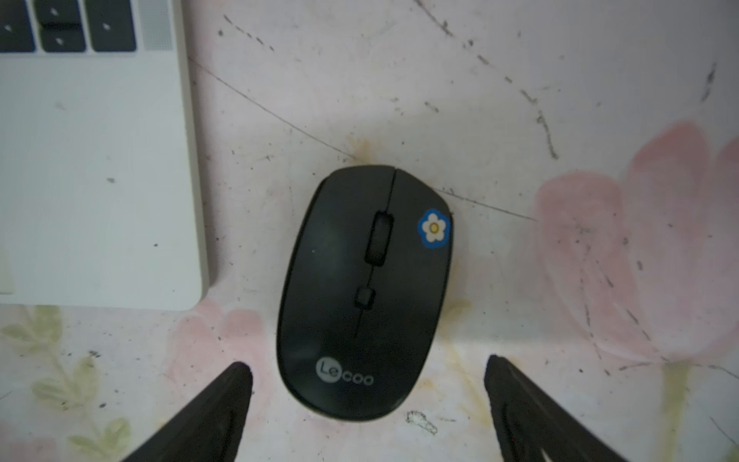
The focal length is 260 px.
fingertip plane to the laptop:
2.9 centimeters
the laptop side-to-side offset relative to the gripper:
Left by 10.9 centimeters
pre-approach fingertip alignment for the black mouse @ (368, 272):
Right by 0.0 centimeters / up by 3.3 centimeters
